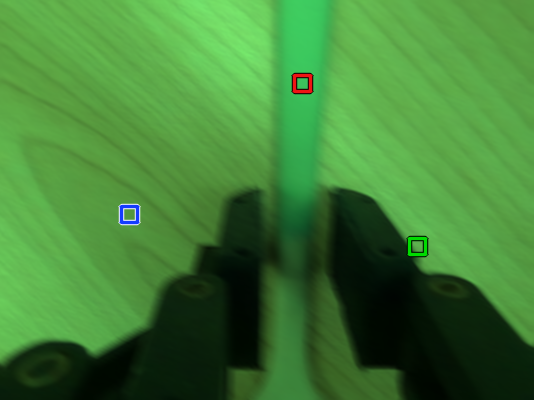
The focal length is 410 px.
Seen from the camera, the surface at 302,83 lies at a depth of 10.7 cm.
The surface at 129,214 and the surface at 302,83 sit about 5.9 cm from each other.
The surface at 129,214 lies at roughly 11.3 cm from the camera.
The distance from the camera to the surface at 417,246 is 11.6 cm.
